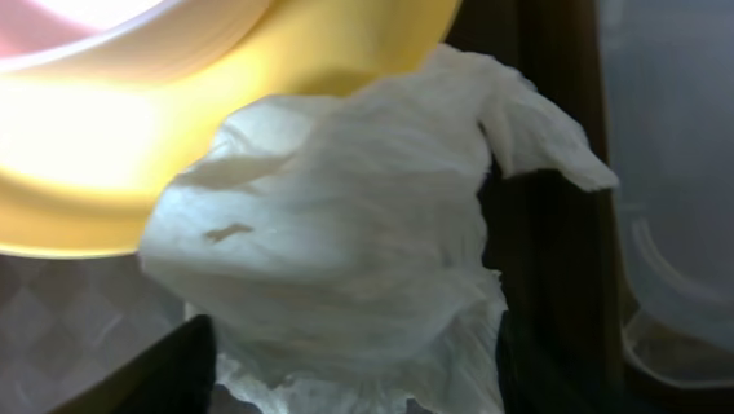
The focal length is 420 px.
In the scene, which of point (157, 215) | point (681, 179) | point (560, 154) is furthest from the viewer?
point (681, 179)

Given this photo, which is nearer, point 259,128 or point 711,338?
point 259,128

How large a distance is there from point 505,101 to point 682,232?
66mm

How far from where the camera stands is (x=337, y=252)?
73 mm

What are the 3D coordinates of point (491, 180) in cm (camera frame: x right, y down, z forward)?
(3.4, -0.7, 11.7)

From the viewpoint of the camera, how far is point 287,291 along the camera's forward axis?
7.6 cm

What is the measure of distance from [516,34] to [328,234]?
0.293 feet

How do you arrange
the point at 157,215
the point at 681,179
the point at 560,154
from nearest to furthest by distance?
1. the point at 157,215
2. the point at 560,154
3. the point at 681,179

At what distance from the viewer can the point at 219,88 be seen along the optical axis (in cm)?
11.1

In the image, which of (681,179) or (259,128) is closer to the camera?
(259,128)

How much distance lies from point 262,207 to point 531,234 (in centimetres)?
7.9

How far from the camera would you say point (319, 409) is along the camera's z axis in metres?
0.09

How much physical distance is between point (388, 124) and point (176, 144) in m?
0.07

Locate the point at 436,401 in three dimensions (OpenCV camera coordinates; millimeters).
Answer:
(16, 44, 96)

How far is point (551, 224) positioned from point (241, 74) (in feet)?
0.30

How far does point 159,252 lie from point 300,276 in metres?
0.03

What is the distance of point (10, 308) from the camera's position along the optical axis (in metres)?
0.11

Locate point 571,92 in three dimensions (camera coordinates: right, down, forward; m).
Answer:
(0.056, -0.031, 0.116)

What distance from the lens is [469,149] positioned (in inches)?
3.11

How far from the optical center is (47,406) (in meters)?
0.10

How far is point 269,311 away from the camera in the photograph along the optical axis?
7.8 cm

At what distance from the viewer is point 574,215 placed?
0.11 meters

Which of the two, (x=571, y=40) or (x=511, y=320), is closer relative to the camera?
(x=511, y=320)
